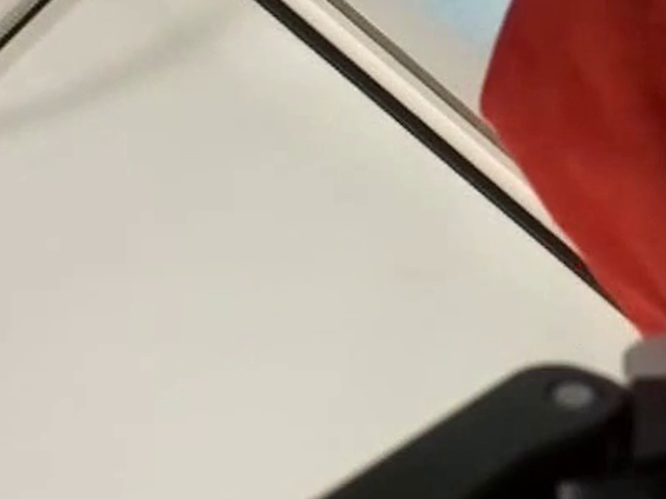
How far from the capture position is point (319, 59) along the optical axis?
1.68 meters

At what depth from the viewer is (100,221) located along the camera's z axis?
163.6 centimetres

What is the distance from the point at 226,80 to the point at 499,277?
45.1 centimetres

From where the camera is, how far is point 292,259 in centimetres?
165.1

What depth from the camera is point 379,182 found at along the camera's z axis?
1671 millimetres

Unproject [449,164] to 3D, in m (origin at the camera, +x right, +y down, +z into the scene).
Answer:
(0.161, -0.117, 1.681)

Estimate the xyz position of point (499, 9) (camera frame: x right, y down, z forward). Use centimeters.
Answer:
(13.5, -19.6, 98.4)

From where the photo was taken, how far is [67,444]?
159.4 centimetres

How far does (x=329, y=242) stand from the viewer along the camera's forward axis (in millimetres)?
1659

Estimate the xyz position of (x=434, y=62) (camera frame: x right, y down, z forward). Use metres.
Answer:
(0.132, -0.242, 1.579)

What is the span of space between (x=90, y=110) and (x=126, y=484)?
47.5 centimetres

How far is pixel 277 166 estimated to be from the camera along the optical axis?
65.48 inches

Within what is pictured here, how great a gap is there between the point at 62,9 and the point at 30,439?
1.790 ft

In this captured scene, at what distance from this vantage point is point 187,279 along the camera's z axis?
163.7cm

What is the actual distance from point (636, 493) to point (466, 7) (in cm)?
94.1

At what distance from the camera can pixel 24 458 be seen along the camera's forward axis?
1.58 metres
